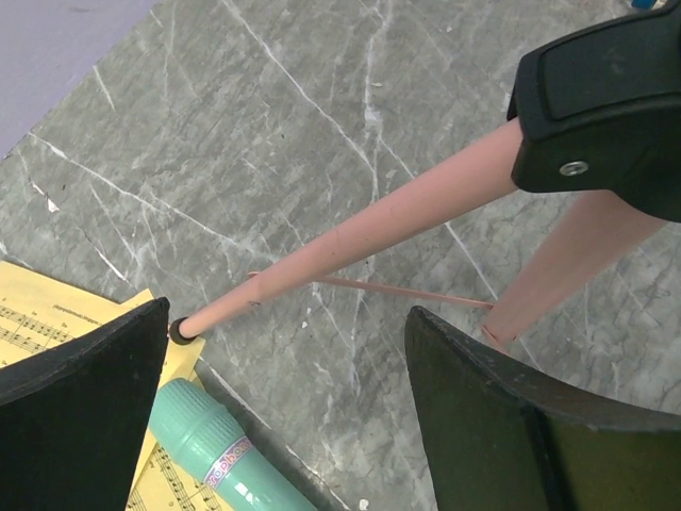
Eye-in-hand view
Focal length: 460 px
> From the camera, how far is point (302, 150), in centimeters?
Point (302, 150) appears at a camera distance of 38 cm.
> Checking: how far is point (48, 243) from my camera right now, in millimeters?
The camera is separated from point (48, 243) by 383 mm.
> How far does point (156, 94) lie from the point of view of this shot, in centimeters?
The depth of point (156, 94) is 42 cm.
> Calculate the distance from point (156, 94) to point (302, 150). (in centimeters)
The distance separating point (156, 94) and point (302, 150) is roughly 16 cm.
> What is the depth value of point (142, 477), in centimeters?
From the viewpoint of this photo, point (142, 477) is 30 cm away.
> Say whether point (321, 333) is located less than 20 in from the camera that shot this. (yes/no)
Yes
